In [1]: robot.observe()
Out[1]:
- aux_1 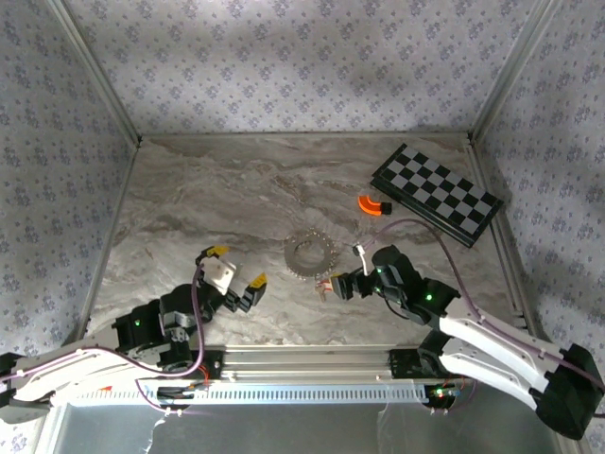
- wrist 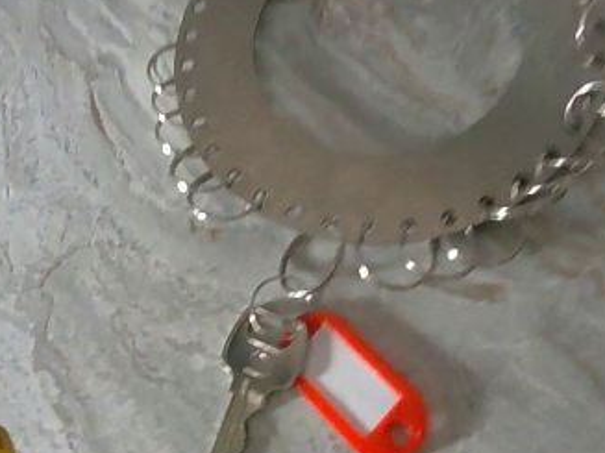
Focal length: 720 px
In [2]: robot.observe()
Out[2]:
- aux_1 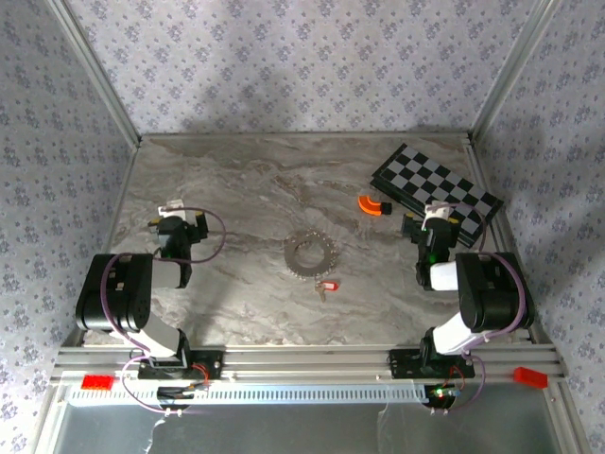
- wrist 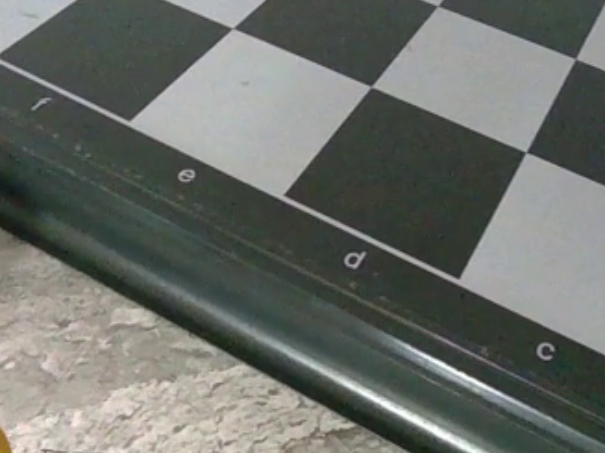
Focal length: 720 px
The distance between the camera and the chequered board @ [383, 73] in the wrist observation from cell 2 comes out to 17.4 cm.
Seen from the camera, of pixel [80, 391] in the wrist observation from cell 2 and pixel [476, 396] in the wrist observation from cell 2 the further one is pixel [80, 391] in the wrist observation from cell 2.
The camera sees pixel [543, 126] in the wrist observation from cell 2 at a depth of 16.5 cm.
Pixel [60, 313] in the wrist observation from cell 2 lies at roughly 17.8 cm from the camera.
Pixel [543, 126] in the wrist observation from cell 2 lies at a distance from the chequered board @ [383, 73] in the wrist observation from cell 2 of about 4.0 cm.
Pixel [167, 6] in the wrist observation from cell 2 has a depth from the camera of 18.8 cm.
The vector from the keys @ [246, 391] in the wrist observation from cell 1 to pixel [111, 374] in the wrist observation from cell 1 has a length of 4.3 cm.
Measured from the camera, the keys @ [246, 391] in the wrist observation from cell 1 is 20.4 cm away.
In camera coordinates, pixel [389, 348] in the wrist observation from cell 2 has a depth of 13.5 cm.
